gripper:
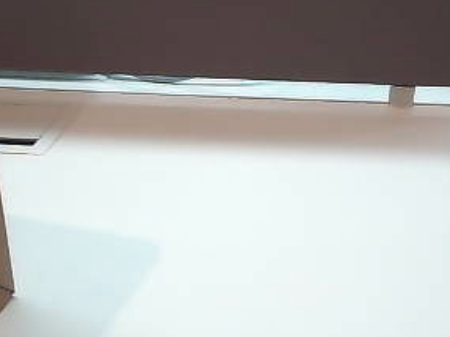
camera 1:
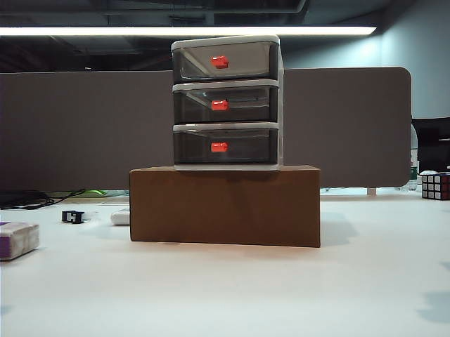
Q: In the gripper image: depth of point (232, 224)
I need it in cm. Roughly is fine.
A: 49
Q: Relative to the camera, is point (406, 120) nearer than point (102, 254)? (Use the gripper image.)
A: no
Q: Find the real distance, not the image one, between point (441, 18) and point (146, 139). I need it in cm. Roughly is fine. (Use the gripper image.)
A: 28
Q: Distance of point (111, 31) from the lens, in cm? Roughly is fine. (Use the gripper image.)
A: 68
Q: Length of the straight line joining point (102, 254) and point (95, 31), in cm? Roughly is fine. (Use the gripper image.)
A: 30
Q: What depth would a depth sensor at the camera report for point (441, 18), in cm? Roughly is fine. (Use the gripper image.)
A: 64
